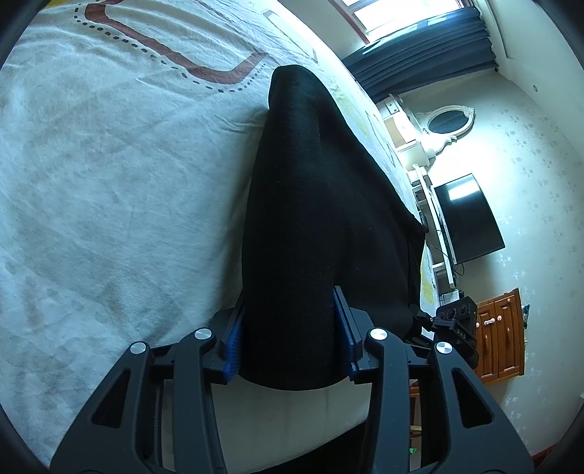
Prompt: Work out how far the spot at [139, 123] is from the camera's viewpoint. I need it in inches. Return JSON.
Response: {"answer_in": 3.7}

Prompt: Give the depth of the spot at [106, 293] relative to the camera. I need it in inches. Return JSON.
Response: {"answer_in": 2.6}

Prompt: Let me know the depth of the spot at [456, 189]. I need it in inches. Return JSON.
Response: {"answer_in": 70.5}

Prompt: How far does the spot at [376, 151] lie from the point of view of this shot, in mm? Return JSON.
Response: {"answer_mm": 616}

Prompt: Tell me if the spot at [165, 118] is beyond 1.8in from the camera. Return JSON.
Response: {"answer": true}

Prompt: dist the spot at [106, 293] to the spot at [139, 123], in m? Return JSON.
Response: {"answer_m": 0.093}

